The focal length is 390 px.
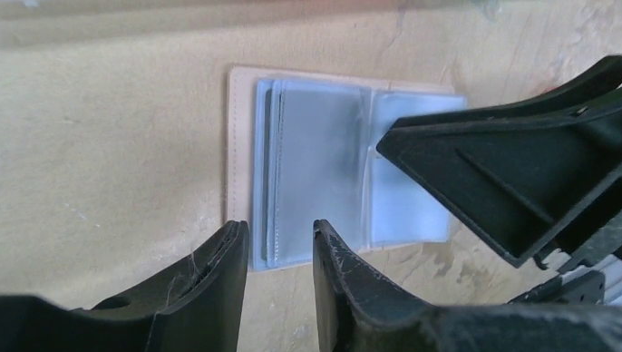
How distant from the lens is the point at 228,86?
0.600 ft

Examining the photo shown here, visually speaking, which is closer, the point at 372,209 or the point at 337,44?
the point at 337,44

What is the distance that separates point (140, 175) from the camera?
6.61 inches

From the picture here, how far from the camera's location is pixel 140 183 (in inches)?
6.63

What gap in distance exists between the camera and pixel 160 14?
6.36 inches

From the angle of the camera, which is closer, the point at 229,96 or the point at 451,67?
the point at 229,96

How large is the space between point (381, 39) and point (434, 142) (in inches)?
3.24

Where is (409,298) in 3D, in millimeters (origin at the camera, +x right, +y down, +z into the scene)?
(19, 24, 79)

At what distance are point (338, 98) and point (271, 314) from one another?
0.125 metres

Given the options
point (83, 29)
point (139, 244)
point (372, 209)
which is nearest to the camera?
point (83, 29)

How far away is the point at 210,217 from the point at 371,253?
0.359ft

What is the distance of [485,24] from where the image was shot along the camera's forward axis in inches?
10.86

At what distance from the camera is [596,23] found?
357 millimetres

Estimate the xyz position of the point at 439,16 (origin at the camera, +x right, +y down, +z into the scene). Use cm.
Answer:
(8.3, -10.3, 25.0)

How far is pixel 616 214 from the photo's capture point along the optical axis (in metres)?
0.156

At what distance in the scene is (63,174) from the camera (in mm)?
152

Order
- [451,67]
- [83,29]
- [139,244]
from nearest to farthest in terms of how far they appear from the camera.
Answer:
[83,29] < [139,244] < [451,67]

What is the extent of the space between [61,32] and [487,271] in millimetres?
327

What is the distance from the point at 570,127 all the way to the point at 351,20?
12.0 centimetres

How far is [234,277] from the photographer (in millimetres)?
114

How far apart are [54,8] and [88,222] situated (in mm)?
85

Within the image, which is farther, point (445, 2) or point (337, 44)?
point (445, 2)

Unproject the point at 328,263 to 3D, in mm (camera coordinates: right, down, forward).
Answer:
(4, 22, 100)
